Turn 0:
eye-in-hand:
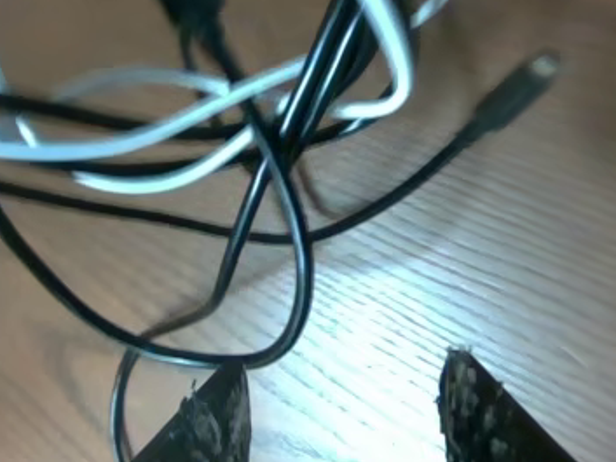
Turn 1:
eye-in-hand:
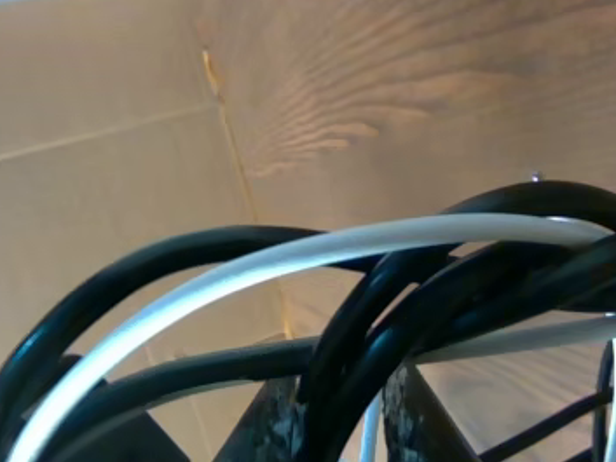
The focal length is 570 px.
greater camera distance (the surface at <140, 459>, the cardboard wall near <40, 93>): The cardboard wall near <40, 93>.
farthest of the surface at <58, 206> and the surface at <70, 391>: The surface at <58, 206>.
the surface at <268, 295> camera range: 36 inches.
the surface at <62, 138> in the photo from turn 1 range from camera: 32 inches.
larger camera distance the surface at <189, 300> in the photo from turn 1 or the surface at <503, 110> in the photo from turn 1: The surface at <503, 110> in the photo from turn 1.
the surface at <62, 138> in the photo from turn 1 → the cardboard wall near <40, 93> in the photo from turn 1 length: 3 inches.
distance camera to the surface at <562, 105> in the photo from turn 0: 7 inches.
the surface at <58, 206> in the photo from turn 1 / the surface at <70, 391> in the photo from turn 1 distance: 32 inches.
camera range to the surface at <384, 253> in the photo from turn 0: 8 inches.
